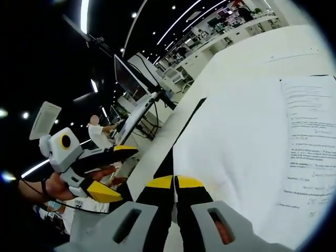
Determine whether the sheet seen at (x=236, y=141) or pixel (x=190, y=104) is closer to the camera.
The closer one is the sheet seen at (x=236, y=141).
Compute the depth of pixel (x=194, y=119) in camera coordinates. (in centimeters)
About 34.1 centimeters.
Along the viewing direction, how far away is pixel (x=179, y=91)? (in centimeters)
About 339.2 centimeters.
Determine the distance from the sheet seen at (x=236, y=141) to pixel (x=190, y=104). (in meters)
0.302 meters
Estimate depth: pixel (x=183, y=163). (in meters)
The camera is 0.239 meters from pixel (x=183, y=163).
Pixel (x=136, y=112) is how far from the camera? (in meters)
0.507 meters.
